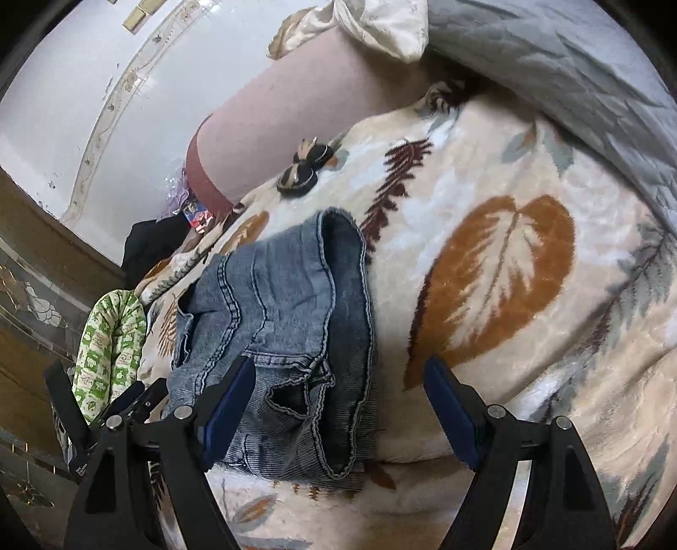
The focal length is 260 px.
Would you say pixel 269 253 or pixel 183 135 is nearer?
pixel 269 253

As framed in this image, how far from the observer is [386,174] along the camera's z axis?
271 millimetres

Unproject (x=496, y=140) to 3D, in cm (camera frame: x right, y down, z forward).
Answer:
(16.9, -16.0, 20.3)

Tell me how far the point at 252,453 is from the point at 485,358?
0.156 metres

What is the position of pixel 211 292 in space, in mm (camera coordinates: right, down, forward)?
(-116, 2, 221)

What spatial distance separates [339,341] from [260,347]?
0.060 metres

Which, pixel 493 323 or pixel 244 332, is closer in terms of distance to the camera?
pixel 493 323

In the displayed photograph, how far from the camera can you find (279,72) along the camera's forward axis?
0.360 meters

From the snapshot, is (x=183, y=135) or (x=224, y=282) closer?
(x=224, y=282)

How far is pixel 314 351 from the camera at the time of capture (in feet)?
0.552

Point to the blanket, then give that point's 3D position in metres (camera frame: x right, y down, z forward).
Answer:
[508,296], at (0.112, 0.004, 0.144)

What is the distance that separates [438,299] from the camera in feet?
0.582

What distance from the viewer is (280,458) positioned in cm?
12.8

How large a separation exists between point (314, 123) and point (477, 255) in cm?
37.2

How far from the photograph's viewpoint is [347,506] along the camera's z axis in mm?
117

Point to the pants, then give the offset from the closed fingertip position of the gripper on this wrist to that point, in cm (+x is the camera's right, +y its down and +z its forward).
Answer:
(288, 305), offset (-4.0, -2.5, 7.3)

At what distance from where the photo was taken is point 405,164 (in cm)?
26.2

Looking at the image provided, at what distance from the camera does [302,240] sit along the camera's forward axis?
0.175 m

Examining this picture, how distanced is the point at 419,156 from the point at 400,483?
303 millimetres
